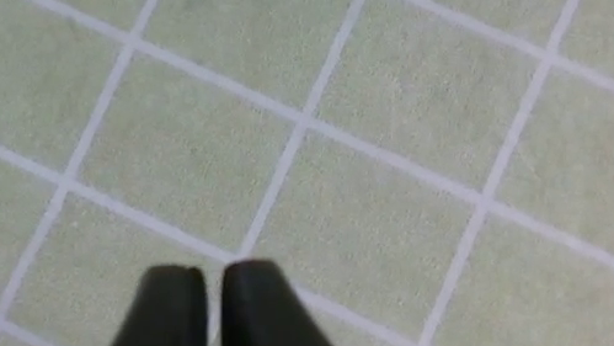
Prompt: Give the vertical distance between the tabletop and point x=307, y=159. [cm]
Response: approximately 0.0cm

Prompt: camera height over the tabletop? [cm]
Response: approximately 29.1cm

